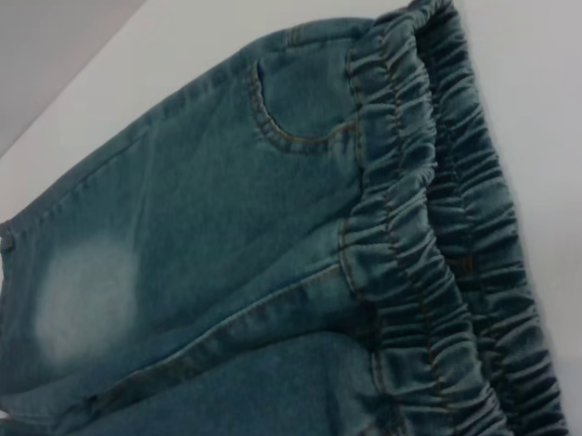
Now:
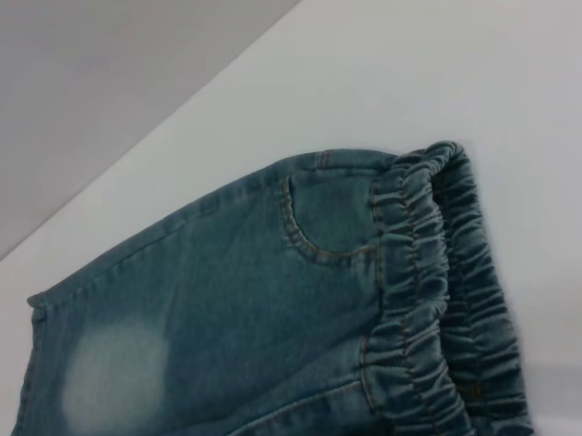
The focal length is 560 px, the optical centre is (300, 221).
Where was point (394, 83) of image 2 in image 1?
out of view
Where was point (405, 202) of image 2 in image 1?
[385, 64]
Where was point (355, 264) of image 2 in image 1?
[333, 146]
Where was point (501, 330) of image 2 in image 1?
[496, 195]
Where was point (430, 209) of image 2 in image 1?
[414, 67]
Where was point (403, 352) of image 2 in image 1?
[385, 227]
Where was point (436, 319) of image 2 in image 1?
[423, 187]
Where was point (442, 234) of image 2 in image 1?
[428, 95]
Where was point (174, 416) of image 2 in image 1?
[148, 329]
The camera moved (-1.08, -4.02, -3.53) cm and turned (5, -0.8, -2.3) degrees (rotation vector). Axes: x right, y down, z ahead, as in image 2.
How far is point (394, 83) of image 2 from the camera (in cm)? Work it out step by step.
Match in image 1: out of view, so can't triangulate
Depth by eye ≈ 37.7 cm
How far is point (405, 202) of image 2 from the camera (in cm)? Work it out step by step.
Match in image 1: (385, 64)
Lens distortion: small
With the camera's turn undone = (385, 64) rotated by (-5, 0.8, 2.3) degrees = (396, 119)
Parallax in y = 119 − 202 = -83 px
Pixels from centre = 119 − 221 = -102 px
Depth = (focal length × move down − pixels from centre × move ahead) ÷ parallax = (560 × (-4.02) − (-102) × (-3.53)) ÷ (-83) = (-2251.2 − 360.06) ÷ (-83) = -2611.26 ÷ (-83) = 31.5 cm
